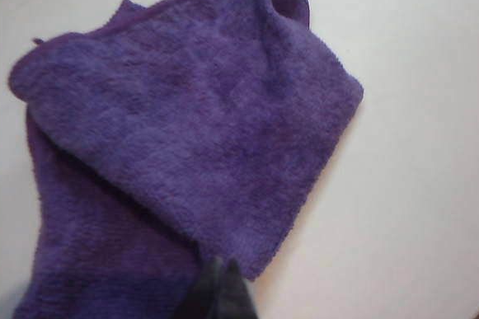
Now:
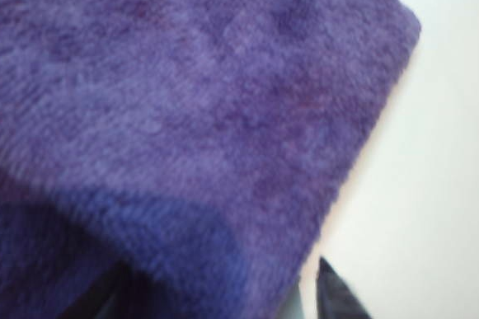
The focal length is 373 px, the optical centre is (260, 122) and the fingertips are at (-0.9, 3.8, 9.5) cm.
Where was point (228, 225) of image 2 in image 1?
[234, 215]
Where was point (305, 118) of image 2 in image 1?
[284, 149]
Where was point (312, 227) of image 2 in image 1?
[288, 218]
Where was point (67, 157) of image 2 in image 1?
[142, 168]
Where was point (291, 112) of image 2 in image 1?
[275, 145]
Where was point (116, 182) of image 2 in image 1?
[169, 183]
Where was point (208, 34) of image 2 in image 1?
[219, 95]
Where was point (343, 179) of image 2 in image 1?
[309, 188]
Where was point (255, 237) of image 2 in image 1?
[250, 224]
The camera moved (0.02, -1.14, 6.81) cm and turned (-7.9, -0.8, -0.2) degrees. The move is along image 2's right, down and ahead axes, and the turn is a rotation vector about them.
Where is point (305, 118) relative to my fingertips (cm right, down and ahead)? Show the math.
In image 1: (284, 149)
Lens distortion: small
Without the rotation = (284, 149) rotated by (7.9, 0.8, 0.2) degrees = (289, 98)
Disparity in y = 98 − 118 = -20 px
Pixels from centre = 98 − 122 = -24 px
Depth = (focal length × move down − pixels from centre × move ahead) / disparity = (373 × (-1.14) − (-24) × 6.81) / (-20) = (-425.22 − (-163.44)) / (-20) = -261.78 / (-20) = 13.1 cm
Right of the camera = (x − centre x) × depth / focal length = (305 − 260) × 13.1 / 373 = 1.6 cm
Down from the camera = (y − centre y) × depth / focal length = (118 − 122) × 13.1 / 373 = -0.1 cm
From the fingertips = (right, down, depth) − fingertips = (1.6, -0.1, 13.1) − (-0.9, 3.8, 9.5) = (2.5, -3.9, 3.6) cm
If I closed now, would that point be between the fingertips? no
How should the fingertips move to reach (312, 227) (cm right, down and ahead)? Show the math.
In image 1: (288, 218)
Lens distortion: small
Without the rotation = (288, 218) rotated by (7.9, 0.8, 0.2) degrees = (292, 165)
Disparity in y = 165 − 227 = -62 px
Pixels from centre = 165 − 122 = 43 px
Depth = (focal length × move down − pixels from centre × move ahead) / disparity = (373 × (-1.14) − 43 × 6.81) / (-62) = (-425.22 − 292.83) / (-62) = -718.05 / (-62) = 11.6 cm
Right of the camera = (x − centre x) × depth / focal length = (312 − 260) × 11.6 / 373 = 1.6 cm
Down from the camera = (y − centre y) × depth / focal length = (227 − 122) × 11.6 / 373 = 3.3 cm
From the fingertips = (right, down, depth) − fingertips = (1.6, 3.3, 11.6) − (-0.9, 3.8, 9.5) = (2.5, -0.5, 2.1) cm
If I closed now, would that point be between the fingertips? no
